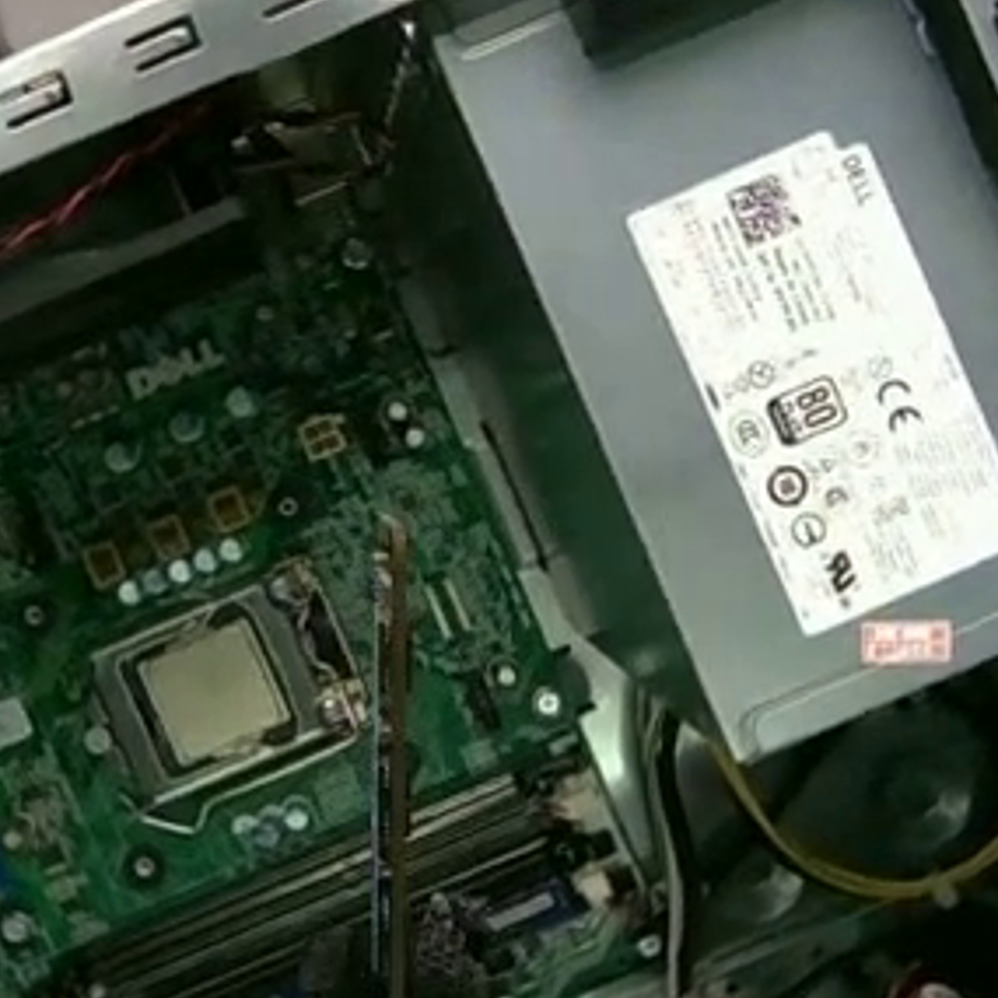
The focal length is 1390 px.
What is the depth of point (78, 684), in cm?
37.7
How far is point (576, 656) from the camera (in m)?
0.387
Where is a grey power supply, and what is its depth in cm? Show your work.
Pixel: (782, 379)
Endpoints: (647, 59), (913, 688)
Size in the image = sqrt((913 - 647)^2 + (688 - 59)^2) = 683 px
Physical size: about 11.6 cm
Distance from the camera = focal length * physical size / size in the image = 1390 * 11.6 / 683 = 23.6 cm
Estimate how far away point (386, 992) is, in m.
0.140
